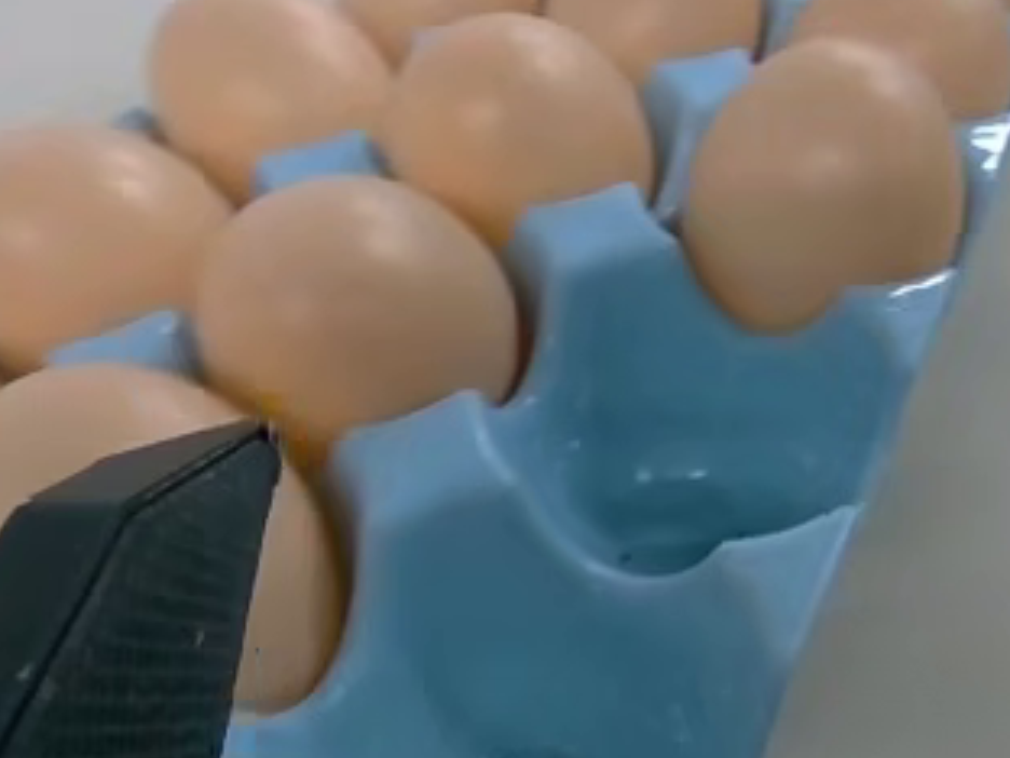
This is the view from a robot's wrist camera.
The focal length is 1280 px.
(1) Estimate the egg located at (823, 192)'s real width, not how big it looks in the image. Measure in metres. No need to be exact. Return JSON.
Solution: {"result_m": 0.04}
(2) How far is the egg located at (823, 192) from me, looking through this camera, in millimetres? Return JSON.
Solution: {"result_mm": 180}
